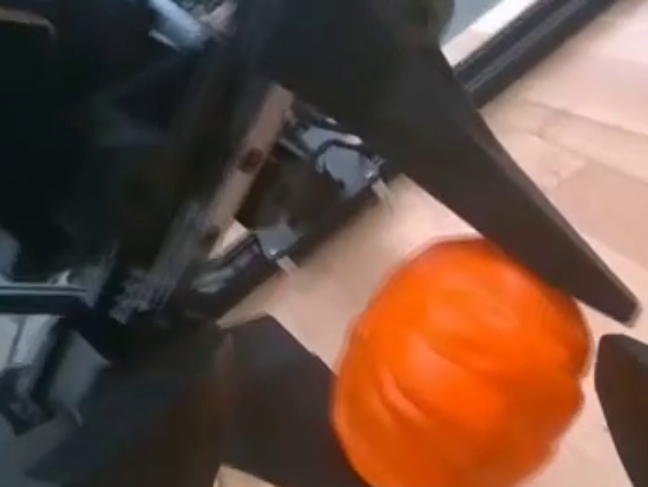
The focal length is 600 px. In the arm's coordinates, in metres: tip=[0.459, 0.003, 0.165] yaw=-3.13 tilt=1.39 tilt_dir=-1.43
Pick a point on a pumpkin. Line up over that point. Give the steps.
Pumpkin: pixel (455, 378)
Where the gripper would land: (427, 362)
Offset right in the picture: about 0.004 m
Offset up in the picture: about -0.005 m
Picture right, in the arm's axes = (cos(yaw), sin(yaw)) = (cos(-3.13), sin(-3.13)) = (-1.000, -0.012)
Picture up, in the arm's axes = (-sin(yaw), cos(yaw)) = (0.012, -1.000)
Move = offset right * picture right + offset up * picture up = 0.004 * (-1.000, -0.012) + (-0.005) * (0.012, -1.000) = (-0.004, 0.005) m
Goal = tip + move = (0.459, 0.003) + (-0.004, 0.005) = (0.455, 0.008) m
Length of the move = sqrt((-0.004)^2 + 0.005^2) = 0.006 m
Lined up before moving (within 0.02 m)? 0.006 < 0.02, so yes
